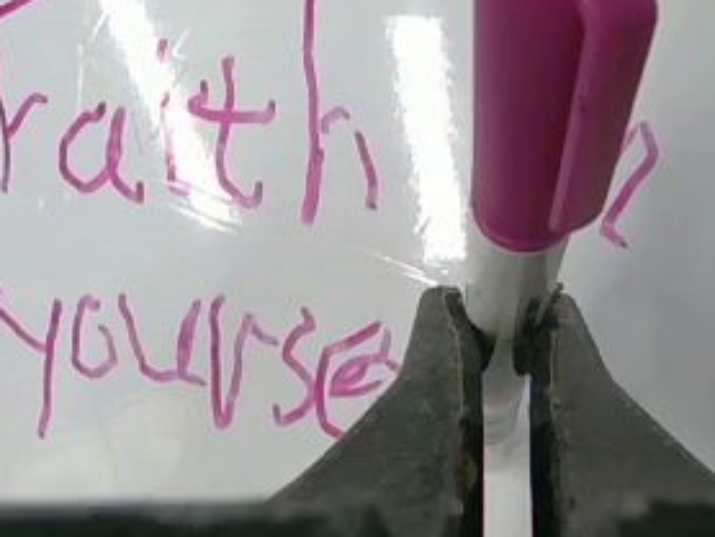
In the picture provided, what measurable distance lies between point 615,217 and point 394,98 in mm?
50

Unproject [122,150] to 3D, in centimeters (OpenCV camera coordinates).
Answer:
(-5.1, -2.7, 23.3)

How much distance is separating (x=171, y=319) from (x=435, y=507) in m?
0.169

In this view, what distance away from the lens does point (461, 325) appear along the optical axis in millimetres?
135

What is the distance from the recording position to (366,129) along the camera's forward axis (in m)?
0.204

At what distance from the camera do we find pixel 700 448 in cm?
18.8

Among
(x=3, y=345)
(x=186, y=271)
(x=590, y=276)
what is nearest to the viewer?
(x=590, y=276)

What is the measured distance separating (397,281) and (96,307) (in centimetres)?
8.0

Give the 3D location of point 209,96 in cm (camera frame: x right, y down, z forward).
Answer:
(-3.1, -3.7, 21.8)

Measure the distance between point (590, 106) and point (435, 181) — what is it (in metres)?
0.128

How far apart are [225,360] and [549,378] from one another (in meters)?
0.135

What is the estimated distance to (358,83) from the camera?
0.662 ft

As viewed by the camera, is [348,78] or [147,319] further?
[147,319]

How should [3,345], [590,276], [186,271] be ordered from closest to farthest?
[590,276] < [186,271] < [3,345]

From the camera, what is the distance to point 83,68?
0.230m

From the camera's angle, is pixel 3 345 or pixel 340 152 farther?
pixel 3 345

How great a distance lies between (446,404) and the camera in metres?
0.106

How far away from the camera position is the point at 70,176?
241 millimetres

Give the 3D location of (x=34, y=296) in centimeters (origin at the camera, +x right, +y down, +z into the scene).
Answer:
(-7.6, 0.6, 25.8)

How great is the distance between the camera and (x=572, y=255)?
190mm

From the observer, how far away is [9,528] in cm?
3.7

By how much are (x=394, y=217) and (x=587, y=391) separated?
10.4cm

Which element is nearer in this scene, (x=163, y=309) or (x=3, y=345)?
(x=163, y=309)
